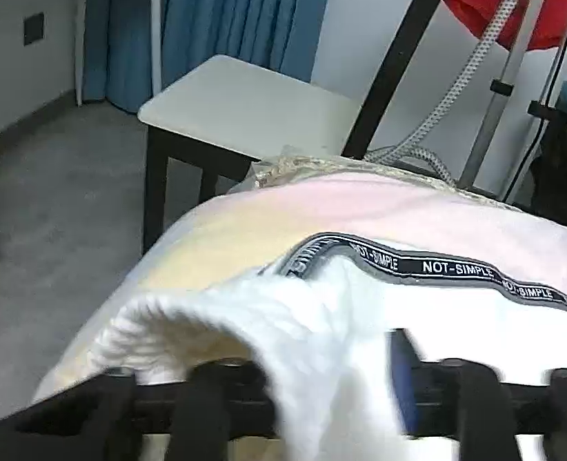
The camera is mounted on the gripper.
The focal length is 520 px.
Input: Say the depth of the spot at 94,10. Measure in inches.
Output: Approximately 67.6 in.
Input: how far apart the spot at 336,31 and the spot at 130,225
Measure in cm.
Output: Approximately 92.6 cm.
